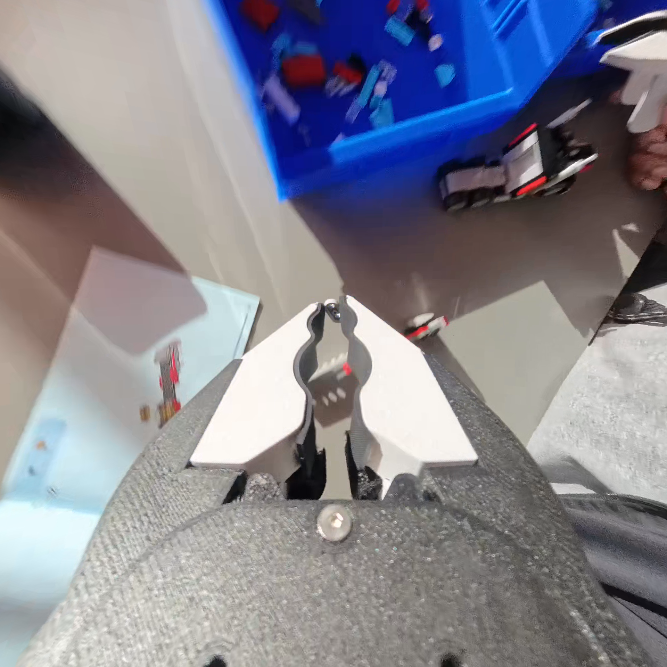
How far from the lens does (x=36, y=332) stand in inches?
8.01

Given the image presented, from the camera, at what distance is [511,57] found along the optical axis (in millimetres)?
208

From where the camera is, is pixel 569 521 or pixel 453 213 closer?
pixel 569 521

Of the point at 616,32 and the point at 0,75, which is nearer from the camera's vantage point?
the point at 0,75

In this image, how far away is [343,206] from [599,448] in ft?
1.048

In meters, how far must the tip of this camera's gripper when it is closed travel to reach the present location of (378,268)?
0.115

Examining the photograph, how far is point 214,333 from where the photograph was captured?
0.227 meters

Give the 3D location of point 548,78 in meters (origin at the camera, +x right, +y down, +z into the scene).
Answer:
(0.211, -0.250, 0.275)

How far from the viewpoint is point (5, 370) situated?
0.657 ft

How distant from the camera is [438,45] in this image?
0.815 feet

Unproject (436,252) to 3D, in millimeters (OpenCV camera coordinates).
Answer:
(97, -76, 261)

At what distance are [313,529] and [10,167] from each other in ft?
1.019

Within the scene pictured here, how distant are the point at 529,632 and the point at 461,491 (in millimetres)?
21

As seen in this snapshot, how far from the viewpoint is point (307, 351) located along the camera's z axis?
0.332 ft

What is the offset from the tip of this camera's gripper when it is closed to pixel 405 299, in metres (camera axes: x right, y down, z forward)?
(0.066, -0.015, 0.105)

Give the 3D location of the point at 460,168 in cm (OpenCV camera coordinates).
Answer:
(11.0, -14.3, 24.3)

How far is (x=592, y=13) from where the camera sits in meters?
0.165

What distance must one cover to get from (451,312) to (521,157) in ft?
0.459

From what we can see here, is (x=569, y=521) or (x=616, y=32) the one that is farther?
(x=616, y=32)

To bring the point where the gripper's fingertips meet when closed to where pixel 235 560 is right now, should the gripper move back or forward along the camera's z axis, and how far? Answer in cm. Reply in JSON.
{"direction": "back", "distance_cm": 10.7}

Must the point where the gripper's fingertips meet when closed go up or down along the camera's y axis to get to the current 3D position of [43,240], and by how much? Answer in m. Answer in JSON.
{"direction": "up", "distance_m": 0.052}

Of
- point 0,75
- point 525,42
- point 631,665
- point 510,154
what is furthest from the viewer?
point 510,154

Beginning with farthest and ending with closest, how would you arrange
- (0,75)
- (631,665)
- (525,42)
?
(525,42), (0,75), (631,665)

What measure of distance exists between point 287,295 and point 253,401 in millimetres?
167

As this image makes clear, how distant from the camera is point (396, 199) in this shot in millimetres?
253

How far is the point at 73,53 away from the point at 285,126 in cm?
15.6

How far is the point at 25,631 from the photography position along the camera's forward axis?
0.196 m
